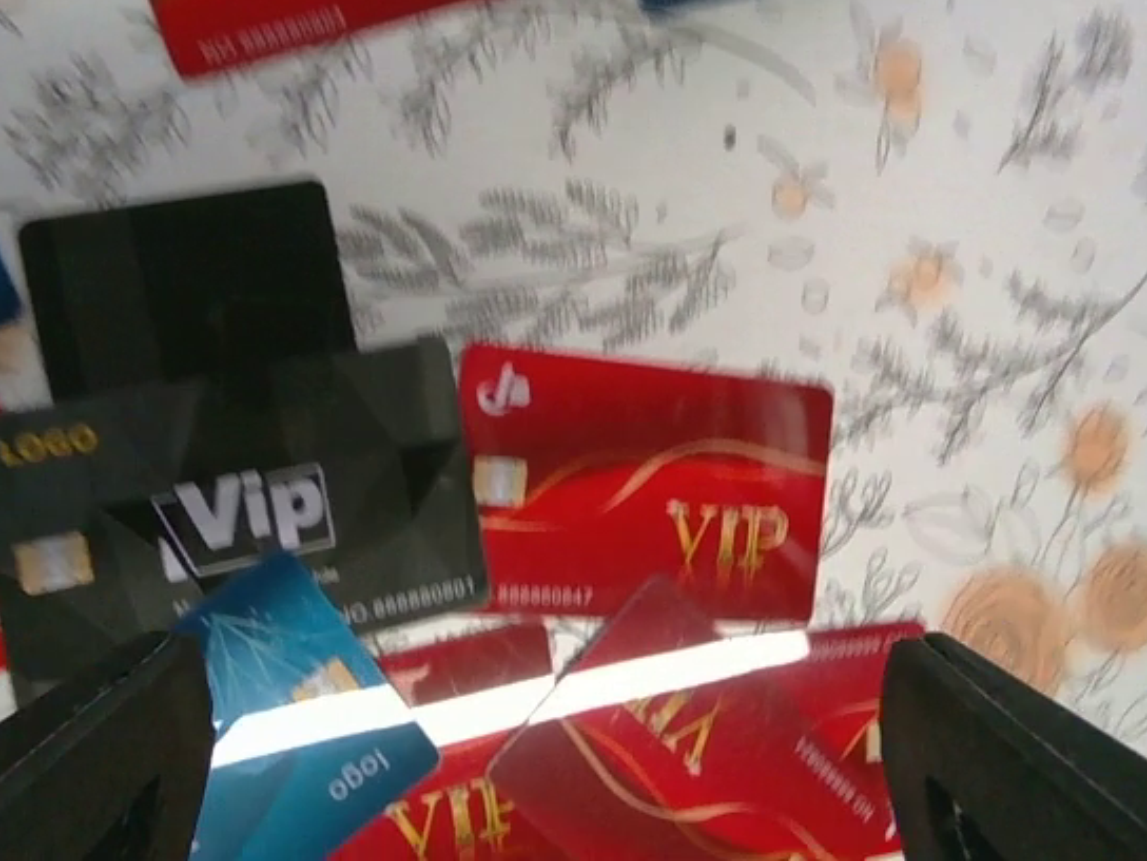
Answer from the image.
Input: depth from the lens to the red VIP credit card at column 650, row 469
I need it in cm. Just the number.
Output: 19.1
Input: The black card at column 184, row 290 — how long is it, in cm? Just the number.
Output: 5.3
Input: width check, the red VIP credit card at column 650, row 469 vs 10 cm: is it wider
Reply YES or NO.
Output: NO
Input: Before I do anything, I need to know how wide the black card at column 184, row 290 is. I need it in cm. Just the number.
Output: 3.2
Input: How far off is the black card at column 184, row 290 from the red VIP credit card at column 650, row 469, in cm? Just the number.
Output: 9.8
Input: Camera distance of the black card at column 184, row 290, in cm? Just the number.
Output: 16.4
